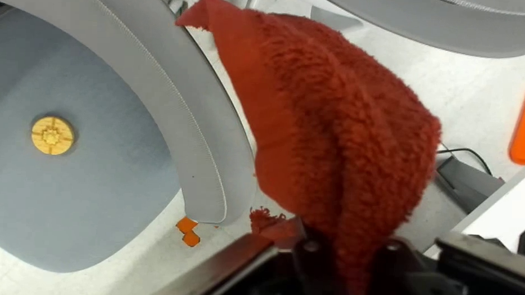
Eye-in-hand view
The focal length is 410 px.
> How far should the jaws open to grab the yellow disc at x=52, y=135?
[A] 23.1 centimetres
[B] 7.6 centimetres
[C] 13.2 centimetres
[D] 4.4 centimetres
B
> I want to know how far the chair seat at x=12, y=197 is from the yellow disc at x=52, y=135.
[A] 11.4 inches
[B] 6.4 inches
B
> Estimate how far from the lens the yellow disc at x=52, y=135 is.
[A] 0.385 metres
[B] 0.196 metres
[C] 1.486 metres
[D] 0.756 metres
D
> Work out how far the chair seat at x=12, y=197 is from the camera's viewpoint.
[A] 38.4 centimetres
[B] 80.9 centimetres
B
